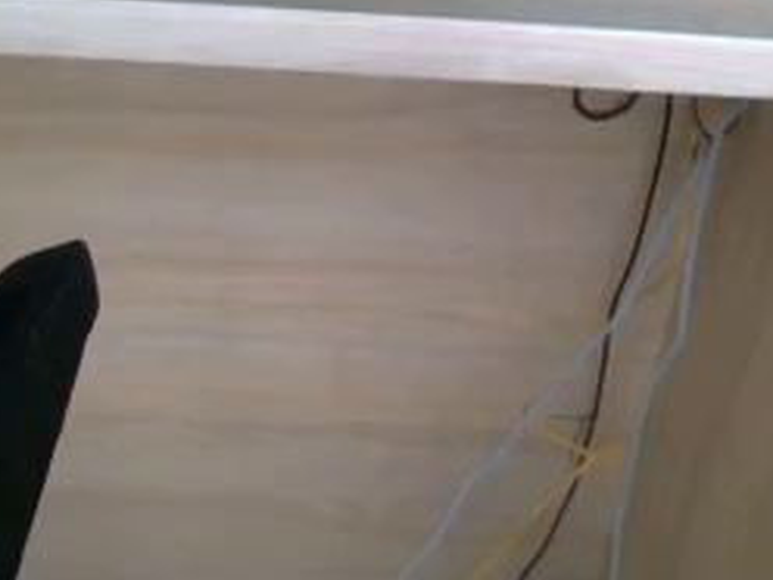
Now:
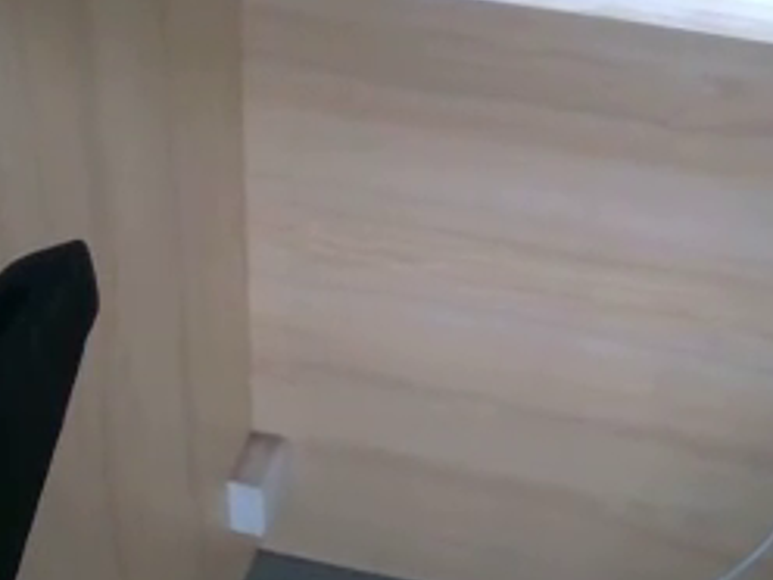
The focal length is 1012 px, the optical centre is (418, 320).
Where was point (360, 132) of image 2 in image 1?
out of view
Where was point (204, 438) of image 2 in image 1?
out of view
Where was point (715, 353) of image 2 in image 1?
[377, 340]
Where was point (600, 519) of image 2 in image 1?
[309, 519]
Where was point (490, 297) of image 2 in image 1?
[138, 313]
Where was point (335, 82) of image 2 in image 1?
out of view
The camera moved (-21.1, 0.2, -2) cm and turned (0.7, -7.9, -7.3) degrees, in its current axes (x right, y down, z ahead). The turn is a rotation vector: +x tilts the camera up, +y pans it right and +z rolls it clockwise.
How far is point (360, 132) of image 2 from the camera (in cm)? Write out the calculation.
Match in image 1: out of view, so can't triangulate
Depth by eye: about 97.1 cm
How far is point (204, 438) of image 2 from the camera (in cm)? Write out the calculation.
Match in image 1: out of view, so can't triangulate
Depth by eye: about 104.8 cm
